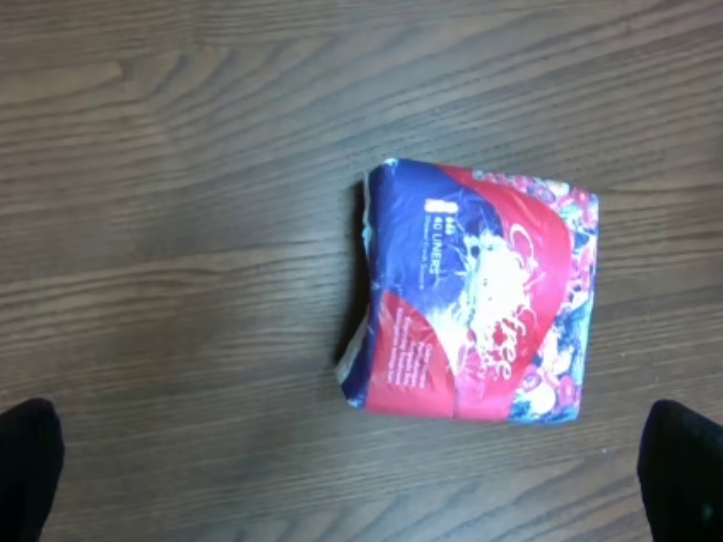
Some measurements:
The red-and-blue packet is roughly 0.118 metres across.
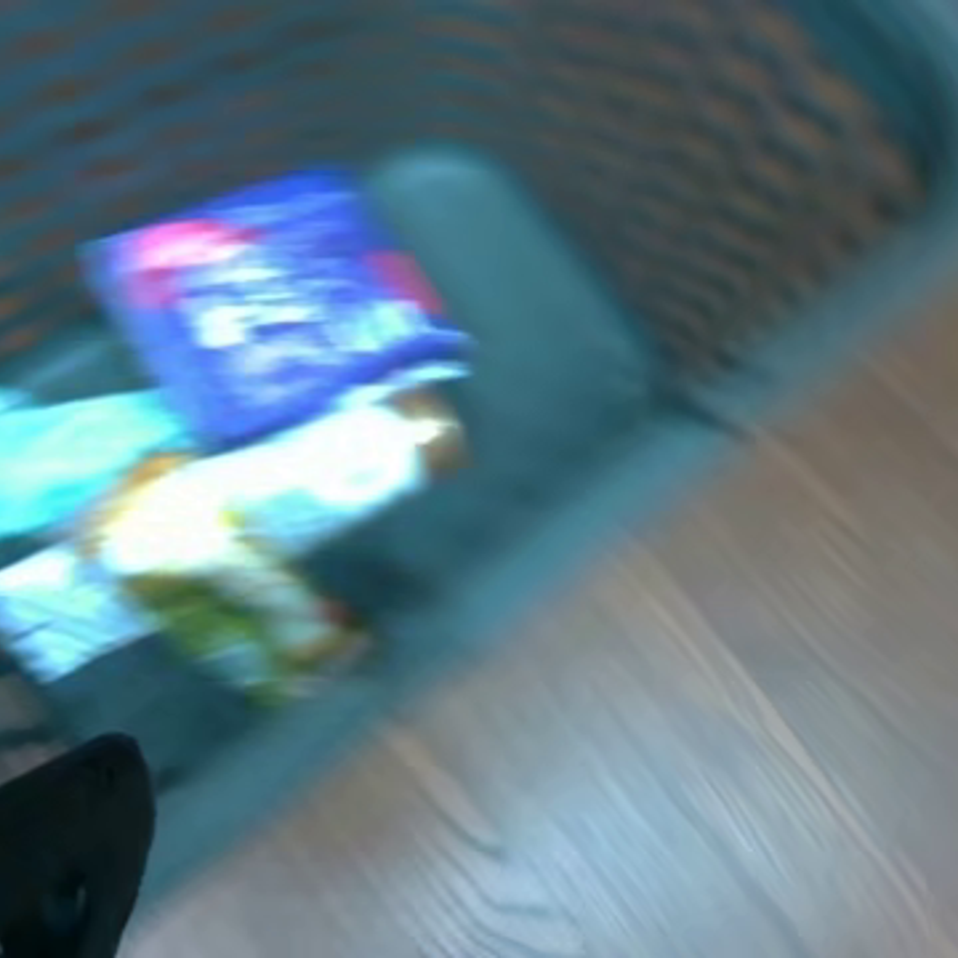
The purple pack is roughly 0.132 metres across.
